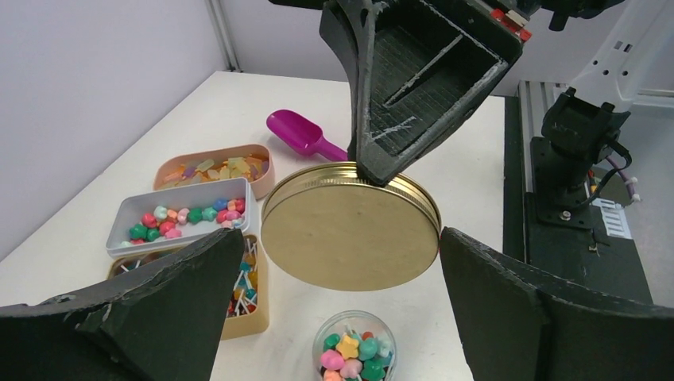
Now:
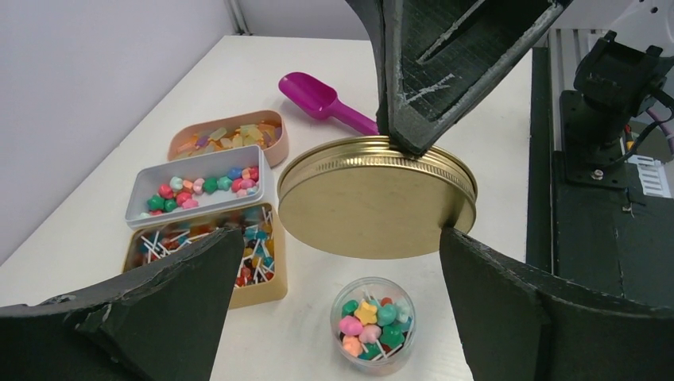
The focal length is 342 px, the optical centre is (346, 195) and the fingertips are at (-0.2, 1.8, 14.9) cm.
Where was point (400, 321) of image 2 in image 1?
[381, 356]
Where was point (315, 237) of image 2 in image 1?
[295, 265]
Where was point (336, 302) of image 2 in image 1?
[318, 336]
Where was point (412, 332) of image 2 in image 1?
[393, 367]
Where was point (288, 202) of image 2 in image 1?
[269, 225]
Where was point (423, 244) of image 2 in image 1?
[397, 271]
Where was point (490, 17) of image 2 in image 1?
[451, 69]
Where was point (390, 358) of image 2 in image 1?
out of view
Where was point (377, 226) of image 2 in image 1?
[352, 251]
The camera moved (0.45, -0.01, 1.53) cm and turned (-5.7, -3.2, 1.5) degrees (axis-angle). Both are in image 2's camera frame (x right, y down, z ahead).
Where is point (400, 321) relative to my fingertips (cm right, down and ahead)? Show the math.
Same point in image 1: (381, 356)
Lens distortion: small
With the camera's turn undone = (381, 356) rotated by (5.7, 3.2, -1.5) degrees = (402, 316)
Shift in y = 316 - 321 = -5 px, too small to triangulate
Estimated depth ~ 34.6 cm
Right of the camera = (x - centre x) * depth / focal length = (400 - 346) * 34.6 / 342 = 5.5 cm
Down from the camera = (y - centre y) * depth / focal length = (321 - 195) * 34.6 / 342 = 12.7 cm
From the fingertips = (right, down, depth) - fingertips = (5.5, 12.7, 34.6) - (-0.2, 1.8, 14.9) = (5.7, 10.9, 19.7) cm
Would closing now pinch that exact spot? no
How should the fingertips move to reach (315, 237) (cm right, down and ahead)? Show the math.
Same point in image 1: (295, 265)
Lens distortion: small
With the camera's turn undone = (295, 265) rotated by (5.7, 3.2, -1.5) degrees = (316, 231)
Shift in y = 231 - 237 = -6 px, too small to triangulate
Estimated depth ~ 15.0 cm
Right of the camera = (x - centre x) * depth / focal length = (315 - 346) * 15.0 / 342 = -1.4 cm
Down from the camera = (y - centre y) * depth / focal length = (237 - 195) * 15.0 / 342 = 1.8 cm
From the fingertips = (right, down, depth) - fingertips = (-1.4, 1.8, 15.0) - (-0.2, 1.8, 14.9) = (-1.2, 0.0, 0.1) cm
Would closing now pinch that exact spot? yes
